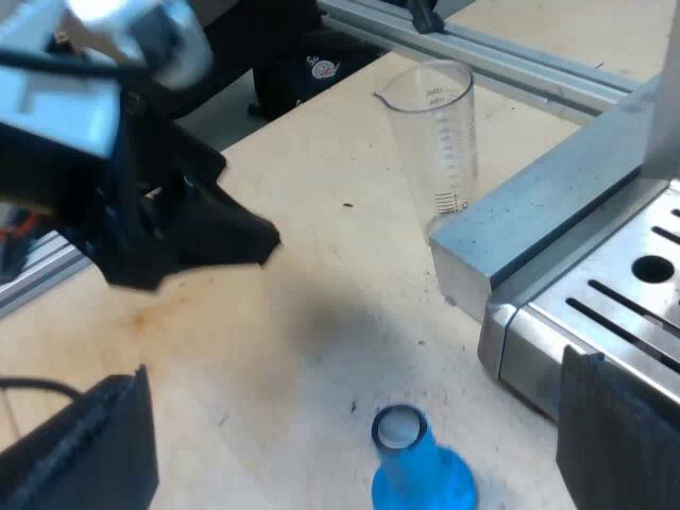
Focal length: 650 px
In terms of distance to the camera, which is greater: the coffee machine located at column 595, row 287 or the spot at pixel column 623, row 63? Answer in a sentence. When the coffee machine located at column 595, row 287 and the spot at pixel column 623, row 63 are compared by camera distance, the farther is the spot at pixel column 623, row 63.
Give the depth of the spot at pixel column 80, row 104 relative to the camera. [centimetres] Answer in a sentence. The camera is separated from the spot at pixel column 80, row 104 by 24.7 cm.
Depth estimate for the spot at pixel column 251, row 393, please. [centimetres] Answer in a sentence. The z-distance from the camera to the spot at pixel column 251, row 393 is 39.1 cm.
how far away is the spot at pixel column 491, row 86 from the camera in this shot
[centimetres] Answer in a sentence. The image puts the spot at pixel column 491, row 86 at a depth of 54.7 cm.
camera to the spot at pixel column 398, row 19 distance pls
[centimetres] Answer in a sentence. Relative to the camera, the spot at pixel column 398, row 19 sits at a depth of 62.1 cm.
